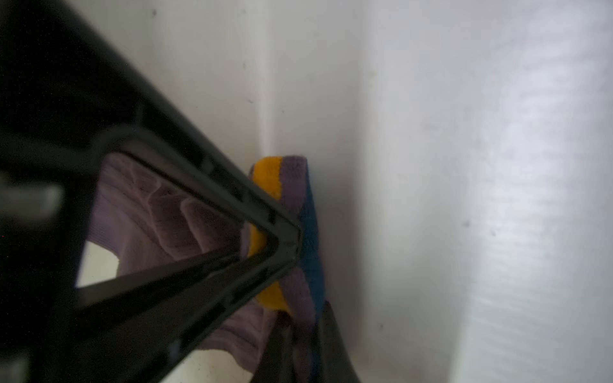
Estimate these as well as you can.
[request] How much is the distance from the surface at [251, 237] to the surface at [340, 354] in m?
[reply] Roughly 0.045 m
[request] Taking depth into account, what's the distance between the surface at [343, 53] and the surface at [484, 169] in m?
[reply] Roughly 0.057 m
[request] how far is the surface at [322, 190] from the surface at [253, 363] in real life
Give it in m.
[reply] Roughly 0.097 m
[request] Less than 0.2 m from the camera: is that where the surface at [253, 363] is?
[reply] Yes
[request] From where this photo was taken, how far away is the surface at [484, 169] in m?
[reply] Roughly 0.064 m
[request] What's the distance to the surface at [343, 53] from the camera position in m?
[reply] Roughly 0.074 m
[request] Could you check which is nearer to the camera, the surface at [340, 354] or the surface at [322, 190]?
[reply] The surface at [340, 354]
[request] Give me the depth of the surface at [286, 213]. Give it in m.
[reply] Roughly 0.070 m
